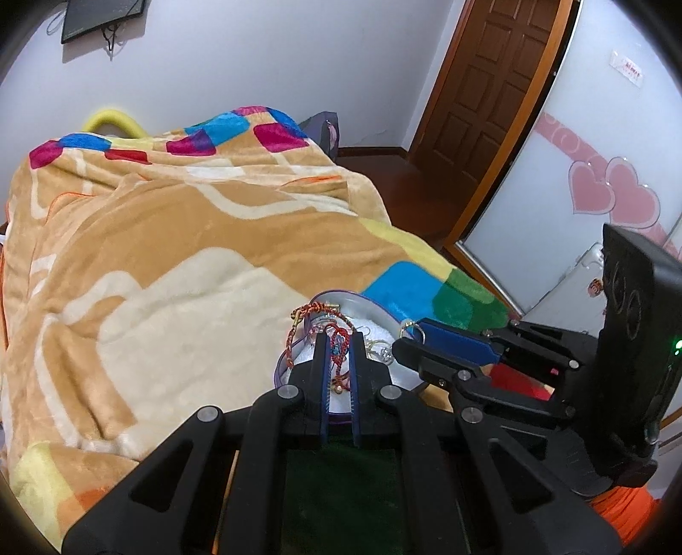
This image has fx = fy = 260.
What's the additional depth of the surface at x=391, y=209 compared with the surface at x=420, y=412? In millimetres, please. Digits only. 1393
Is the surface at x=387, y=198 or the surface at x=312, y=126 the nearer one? surface at x=312, y=126
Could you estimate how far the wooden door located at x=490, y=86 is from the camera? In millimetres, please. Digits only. 1165
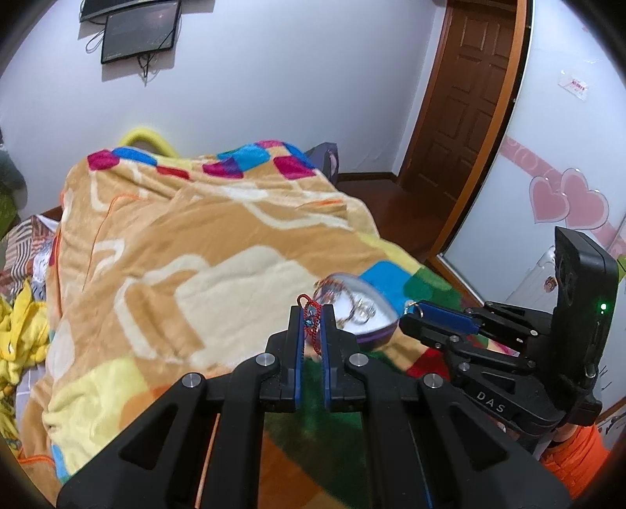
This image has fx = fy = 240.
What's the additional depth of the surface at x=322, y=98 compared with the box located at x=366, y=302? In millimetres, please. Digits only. 1073
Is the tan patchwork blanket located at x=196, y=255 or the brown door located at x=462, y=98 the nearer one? tan patchwork blanket
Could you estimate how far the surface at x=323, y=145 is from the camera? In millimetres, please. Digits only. 1427
